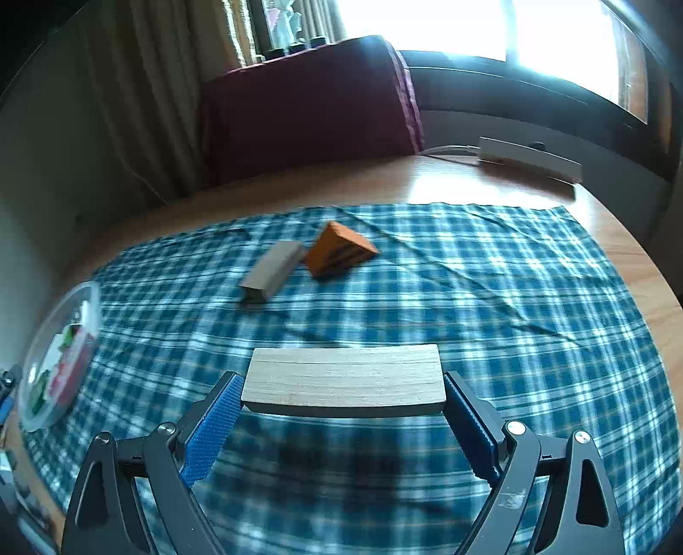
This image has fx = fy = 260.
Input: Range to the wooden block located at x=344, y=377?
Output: ~0.107 m
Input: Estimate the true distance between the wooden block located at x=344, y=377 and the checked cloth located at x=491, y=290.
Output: ~0.129 m
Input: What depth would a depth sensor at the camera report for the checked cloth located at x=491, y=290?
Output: ~0.169 m
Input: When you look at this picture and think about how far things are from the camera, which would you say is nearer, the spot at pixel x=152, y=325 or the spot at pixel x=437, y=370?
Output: the spot at pixel x=437, y=370
